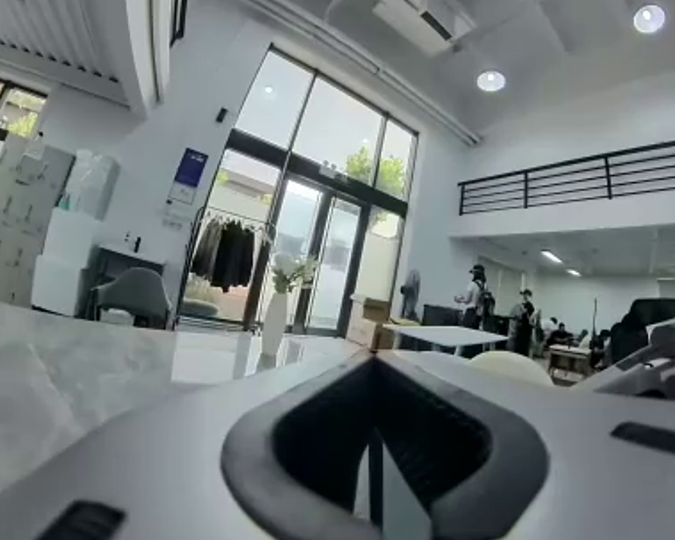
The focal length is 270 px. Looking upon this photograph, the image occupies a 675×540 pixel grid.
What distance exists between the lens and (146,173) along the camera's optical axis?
9.359ft

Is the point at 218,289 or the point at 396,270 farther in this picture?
the point at 396,270

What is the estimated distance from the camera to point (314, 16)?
3.11 m

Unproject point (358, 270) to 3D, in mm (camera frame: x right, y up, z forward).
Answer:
(374, -5, 4782)

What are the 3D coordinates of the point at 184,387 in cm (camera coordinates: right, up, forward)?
(-33.7, -26.5, 55.8)

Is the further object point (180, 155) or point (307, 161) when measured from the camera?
point (307, 161)

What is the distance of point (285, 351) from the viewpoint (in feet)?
3.31

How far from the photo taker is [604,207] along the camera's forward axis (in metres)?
3.03

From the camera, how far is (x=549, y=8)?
7.991ft

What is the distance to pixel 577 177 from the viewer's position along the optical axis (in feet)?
11.20

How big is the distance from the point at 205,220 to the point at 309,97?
2.72 meters

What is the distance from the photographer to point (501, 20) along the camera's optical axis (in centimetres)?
301.4

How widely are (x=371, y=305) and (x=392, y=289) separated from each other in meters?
0.94

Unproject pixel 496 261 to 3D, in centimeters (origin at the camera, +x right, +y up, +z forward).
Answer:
(403.6, 12.6, 622.0)

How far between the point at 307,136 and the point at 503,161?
13.306 ft

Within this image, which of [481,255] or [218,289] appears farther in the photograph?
[481,255]

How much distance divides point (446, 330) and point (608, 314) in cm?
636.1

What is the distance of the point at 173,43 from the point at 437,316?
600.0 cm

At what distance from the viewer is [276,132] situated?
388.4 centimetres

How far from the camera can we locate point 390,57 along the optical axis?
4141mm

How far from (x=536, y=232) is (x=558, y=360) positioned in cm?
222.7

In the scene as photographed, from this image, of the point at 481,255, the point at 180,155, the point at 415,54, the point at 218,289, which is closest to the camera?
the point at 180,155

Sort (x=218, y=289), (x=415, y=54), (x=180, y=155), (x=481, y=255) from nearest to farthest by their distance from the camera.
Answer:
(x=180, y=155)
(x=218, y=289)
(x=415, y=54)
(x=481, y=255)
